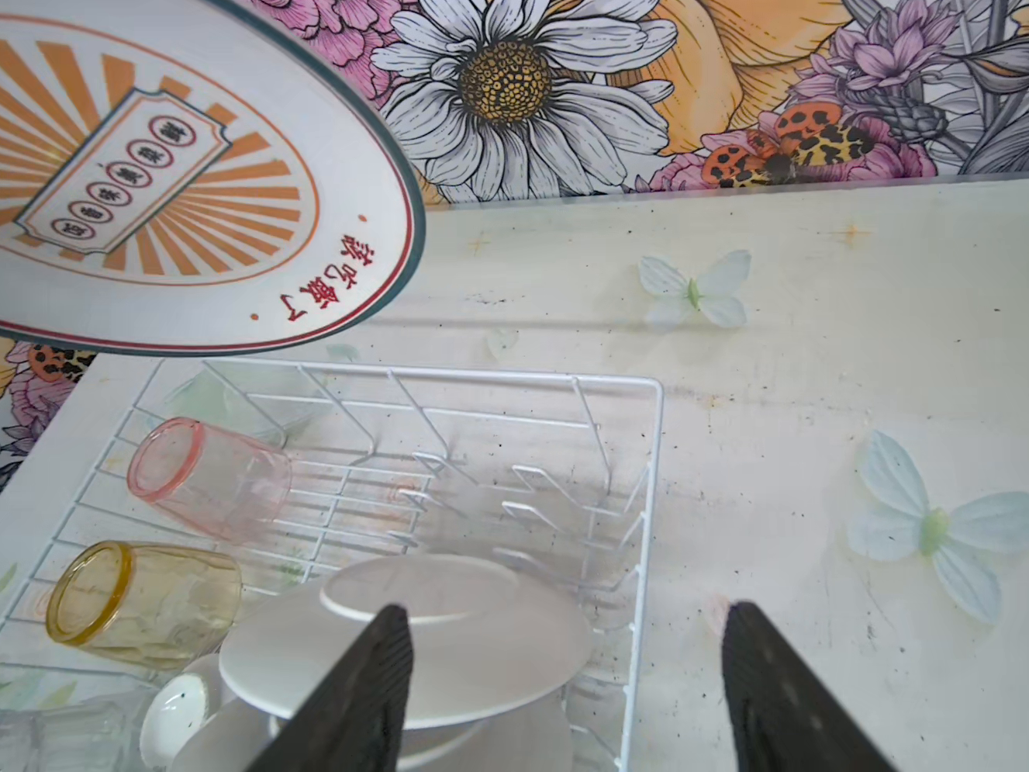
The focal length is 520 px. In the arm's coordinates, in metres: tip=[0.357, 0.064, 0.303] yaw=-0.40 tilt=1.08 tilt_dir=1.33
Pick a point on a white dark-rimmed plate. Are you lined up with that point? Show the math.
White dark-rimmed plate: pixel (77, 164)
Going straight down, the gripper lands at: (691, 685)
Offset right in the picture ≈ -0.157 m
Offset up in the picture ≈ 0.132 m
Picture right, in the arm's axes = (cos(yaw), sin(yaw)) = (cos(-0.40), sin(-0.40)) = (0.921, -0.389)
Picture up, in the arm's axes = (-sin(yaw), cos(yaw)) = (0.389, 0.921)
Move = offset right × picture right + offset up × picture up = -0.157 × (0.921, -0.389) + 0.132 × (0.389, 0.921) = (-0.093, 0.183) m
Target = tip + move = (0.357, 0.064) + (-0.093, 0.183) = (0.264, 0.247) m
Length of the move = √((-0.093)² + 0.183²) = 0.205 m
Lined up (within 0.02 m)? 0.205 ≥ 0.02, so no
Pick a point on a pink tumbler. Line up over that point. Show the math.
Pink tumbler: pixel (207, 478)
Going straight down, the gripper lands at: (691, 685)
Offset right in the picture ≈ -0.349 m
Offset up in the picture ≈ 0.132 m
Picture right, in the arm's axes = (cos(yaw), sin(yaw)) = (cos(-0.40), sin(-0.40)) = (0.921, -0.389)
Picture up, in the arm's axes = (-sin(yaw), cos(yaw)) = (0.389, 0.921)
Move = offset right × picture right + offset up × picture up = -0.349 × (0.921, -0.389) + 0.132 × (0.389, 0.921) = (-0.270, 0.257) m
Target = tip + move = (0.357, 0.064) + (-0.270, 0.257) = (0.087, 0.321) m
Length of the move = √((-0.270)² + 0.257²) = 0.373 m
Lined up before the move (within 0.02 m)? 0.373 ≥ 0.02, so no
